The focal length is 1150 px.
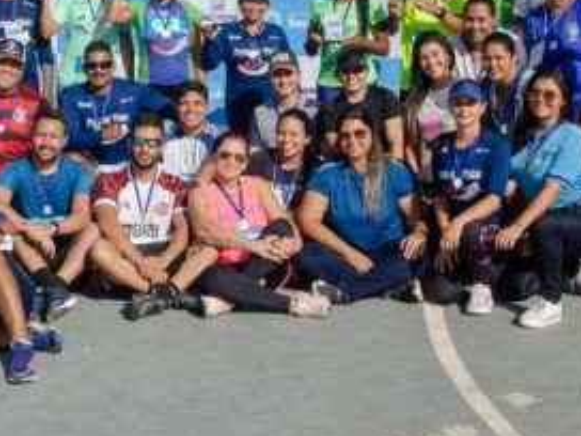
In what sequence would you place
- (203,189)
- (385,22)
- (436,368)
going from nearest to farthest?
1. (436,368)
2. (203,189)
3. (385,22)

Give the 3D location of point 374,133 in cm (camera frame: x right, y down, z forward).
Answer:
(46, -47, 638)

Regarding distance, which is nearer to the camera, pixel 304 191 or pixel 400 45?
pixel 304 191

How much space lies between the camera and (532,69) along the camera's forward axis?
21.6 ft

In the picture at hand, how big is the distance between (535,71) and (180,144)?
2042 mm

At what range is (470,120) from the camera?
6.27m

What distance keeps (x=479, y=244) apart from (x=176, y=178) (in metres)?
1.68

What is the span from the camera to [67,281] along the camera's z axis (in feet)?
20.2

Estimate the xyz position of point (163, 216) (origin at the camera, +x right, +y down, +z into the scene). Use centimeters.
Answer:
(-70, 0, 635)

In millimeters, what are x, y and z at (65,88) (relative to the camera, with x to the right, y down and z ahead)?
(-1447, -829, 7266)

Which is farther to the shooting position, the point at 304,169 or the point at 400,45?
the point at 400,45

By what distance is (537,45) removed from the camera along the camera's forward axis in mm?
6698

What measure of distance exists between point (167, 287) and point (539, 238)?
1.94 m

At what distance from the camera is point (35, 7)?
25.6 ft

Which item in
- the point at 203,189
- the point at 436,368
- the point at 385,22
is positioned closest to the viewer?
the point at 436,368

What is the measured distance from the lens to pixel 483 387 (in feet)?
16.7

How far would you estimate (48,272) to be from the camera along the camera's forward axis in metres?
5.97

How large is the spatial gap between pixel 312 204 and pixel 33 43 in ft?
8.85

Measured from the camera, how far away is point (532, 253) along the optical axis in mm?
6191

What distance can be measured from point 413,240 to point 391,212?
0.65 ft

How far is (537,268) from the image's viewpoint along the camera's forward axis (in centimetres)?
618

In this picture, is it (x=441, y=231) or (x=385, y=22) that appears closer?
(x=441, y=231)

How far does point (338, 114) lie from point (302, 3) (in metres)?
3.31
